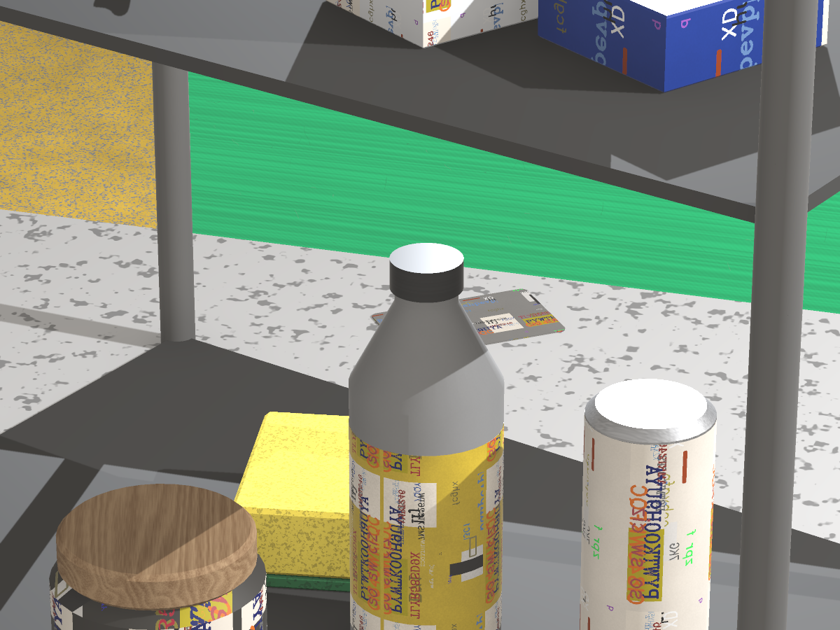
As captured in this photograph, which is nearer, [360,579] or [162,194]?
[360,579]

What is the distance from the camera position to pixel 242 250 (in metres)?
1.939

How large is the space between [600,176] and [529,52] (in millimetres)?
111

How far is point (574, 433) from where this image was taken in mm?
1747

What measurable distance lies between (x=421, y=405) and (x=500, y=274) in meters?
0.449

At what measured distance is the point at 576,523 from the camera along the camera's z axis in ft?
5.421

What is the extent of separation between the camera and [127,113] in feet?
14.047

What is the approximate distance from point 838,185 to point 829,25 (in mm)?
146

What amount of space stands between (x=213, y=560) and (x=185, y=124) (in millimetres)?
488

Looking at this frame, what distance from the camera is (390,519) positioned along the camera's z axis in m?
1.493

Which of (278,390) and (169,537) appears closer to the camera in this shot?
(169,537)

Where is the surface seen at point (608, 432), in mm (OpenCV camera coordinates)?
(75, 47, 1447)

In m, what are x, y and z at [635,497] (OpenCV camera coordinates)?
(0.086, 0.072, 1.452)

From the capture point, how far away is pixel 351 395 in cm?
149.0

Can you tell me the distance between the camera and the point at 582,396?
5.849 ft

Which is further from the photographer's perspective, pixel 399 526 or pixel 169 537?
pixel 399 526

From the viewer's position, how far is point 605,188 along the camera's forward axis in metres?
2.233

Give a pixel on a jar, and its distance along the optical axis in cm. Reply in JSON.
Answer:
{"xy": [158, 563], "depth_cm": 132.5}
